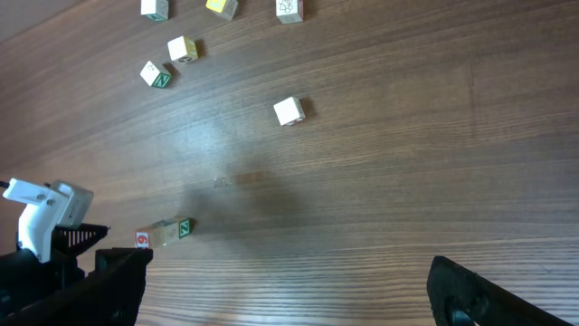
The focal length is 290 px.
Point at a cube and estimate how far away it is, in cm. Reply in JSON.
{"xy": [288, 108], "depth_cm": 40.4}
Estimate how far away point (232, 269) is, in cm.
48.3
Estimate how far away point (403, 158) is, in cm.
38.7
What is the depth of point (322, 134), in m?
0.420
